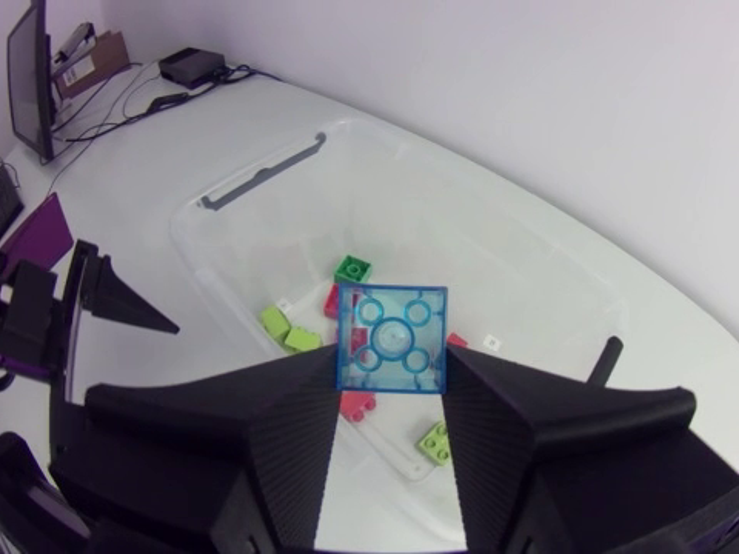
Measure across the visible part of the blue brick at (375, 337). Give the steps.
Real size ~ 3.1 cm
Edge pixels: (337, 336), (446, 340)
Size in the image = sqrt((446 - 337)**2 + (340 - 336)**2) = 109 px
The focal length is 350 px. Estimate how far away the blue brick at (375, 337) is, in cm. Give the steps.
Distance = focal length * real size / size in the image = 350 * 3.1 / 109 = 10.0 cm
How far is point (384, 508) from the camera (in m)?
0.256
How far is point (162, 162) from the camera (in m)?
0.522
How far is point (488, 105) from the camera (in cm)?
47.9
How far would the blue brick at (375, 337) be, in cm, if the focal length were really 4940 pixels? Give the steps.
Distance = focal length * real size / size in the image = 4940 * 3.1 / 109 = 140.5 cm
